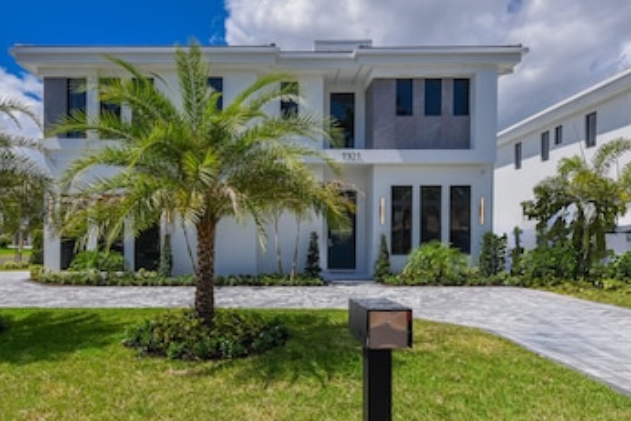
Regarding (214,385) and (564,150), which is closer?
(214,385)

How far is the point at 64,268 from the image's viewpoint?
14749mm

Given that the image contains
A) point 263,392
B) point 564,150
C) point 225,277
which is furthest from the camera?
point 564,150

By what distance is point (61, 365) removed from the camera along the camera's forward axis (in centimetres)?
635

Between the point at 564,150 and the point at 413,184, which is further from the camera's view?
the point at 564,150

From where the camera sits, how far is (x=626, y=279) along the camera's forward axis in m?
14.8

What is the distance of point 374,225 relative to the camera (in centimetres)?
1647

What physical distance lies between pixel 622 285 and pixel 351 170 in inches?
334

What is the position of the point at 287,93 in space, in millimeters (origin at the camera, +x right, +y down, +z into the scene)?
(-515, -1949, 7811)

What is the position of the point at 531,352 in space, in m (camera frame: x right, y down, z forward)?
(3.37, 2.26, 8.09)

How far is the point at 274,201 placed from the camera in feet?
25.1

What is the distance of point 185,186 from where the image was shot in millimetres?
6871

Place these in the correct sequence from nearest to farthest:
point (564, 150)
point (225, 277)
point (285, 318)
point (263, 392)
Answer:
1. point (263, 392)
2. point (285, 318)
3. point (225, 277)
4. point (564, 150)

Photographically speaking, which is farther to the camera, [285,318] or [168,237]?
[168,237]

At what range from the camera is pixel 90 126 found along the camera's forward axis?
274 inches

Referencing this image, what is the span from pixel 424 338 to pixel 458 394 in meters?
2.53

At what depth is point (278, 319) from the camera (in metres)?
9.10

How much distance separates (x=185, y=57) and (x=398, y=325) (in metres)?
5.79

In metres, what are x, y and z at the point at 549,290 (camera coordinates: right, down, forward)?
(6.69, 2.32, 14.84)

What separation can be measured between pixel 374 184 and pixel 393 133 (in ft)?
6.12

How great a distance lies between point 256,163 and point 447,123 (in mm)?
10917

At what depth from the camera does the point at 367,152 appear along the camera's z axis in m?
16.1

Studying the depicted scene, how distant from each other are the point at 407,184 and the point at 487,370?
1008cm
